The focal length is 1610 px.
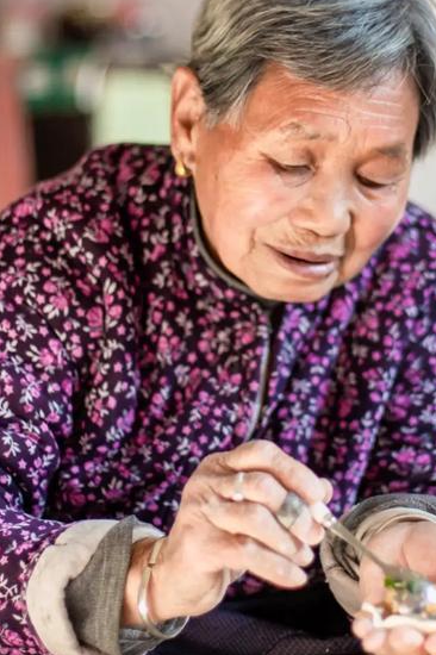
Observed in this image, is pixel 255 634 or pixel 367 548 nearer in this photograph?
pixel 367 548

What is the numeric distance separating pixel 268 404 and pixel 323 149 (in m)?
0.36

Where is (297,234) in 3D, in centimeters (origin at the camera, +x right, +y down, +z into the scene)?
(8, -9, 155)

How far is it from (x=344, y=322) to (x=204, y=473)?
1.83 feet

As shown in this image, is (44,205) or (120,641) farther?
(44,205)

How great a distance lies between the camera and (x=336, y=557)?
159cm

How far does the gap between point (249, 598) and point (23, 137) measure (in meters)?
3.55

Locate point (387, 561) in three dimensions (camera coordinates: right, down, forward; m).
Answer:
(0.15, 0.21, 1.46)

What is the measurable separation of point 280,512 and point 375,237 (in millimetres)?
417

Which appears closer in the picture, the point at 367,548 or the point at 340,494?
the point at 367,548

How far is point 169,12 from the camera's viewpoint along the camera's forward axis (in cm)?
605

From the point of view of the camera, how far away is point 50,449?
1642mm

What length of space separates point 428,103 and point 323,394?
361 mm

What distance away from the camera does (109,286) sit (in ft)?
5.57

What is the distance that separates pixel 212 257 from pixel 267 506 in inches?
20.8

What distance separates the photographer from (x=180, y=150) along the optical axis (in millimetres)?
1659

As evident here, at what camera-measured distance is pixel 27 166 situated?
536 centimetres

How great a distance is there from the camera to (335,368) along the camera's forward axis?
1794 millimetres

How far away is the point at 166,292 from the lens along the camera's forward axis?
1.73 metres

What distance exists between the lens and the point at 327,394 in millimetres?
1797

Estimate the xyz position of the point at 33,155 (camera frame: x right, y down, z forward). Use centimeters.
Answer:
(-63, -59, 553)
